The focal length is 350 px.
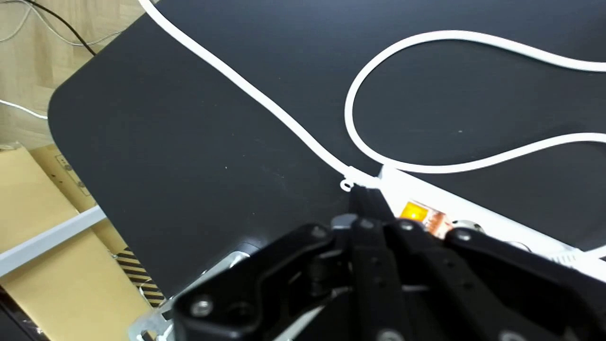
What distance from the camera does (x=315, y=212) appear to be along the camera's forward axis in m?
0.363

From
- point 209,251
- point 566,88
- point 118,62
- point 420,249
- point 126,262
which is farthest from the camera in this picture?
point 126,262

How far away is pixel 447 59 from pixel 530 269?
235mm

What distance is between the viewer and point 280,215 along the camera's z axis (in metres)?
0.374

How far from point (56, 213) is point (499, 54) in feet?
4.038

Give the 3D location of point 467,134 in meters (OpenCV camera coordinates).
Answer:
(0.145, -0.034, 0.309)

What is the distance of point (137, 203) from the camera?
40.9cm

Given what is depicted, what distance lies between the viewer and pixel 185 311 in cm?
8.3

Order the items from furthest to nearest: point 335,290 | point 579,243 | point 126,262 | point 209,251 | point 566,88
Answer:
point 126,262 > point 209,251 > point 579,243 > point 566,88 > point 335,290

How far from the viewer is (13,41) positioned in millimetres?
1200

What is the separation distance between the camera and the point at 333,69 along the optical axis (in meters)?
0.317

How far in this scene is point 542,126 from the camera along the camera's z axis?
294 mm

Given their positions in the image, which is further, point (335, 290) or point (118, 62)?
point (118, 62)

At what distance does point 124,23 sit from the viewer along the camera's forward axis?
1094mm

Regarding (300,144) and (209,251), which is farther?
(209,251)

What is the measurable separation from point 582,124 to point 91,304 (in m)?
1.232

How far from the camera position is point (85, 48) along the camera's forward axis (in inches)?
45.34

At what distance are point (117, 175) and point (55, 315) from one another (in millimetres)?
818

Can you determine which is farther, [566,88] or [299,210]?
[299,210]

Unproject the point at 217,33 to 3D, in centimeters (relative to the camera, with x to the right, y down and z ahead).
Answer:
(-8.3, -13.2, 32.9)

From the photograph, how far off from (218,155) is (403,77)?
0.200 m

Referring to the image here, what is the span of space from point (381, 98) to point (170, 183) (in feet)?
0.807

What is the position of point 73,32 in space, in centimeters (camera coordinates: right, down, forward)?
(-75.9, -45.8, 114.2)
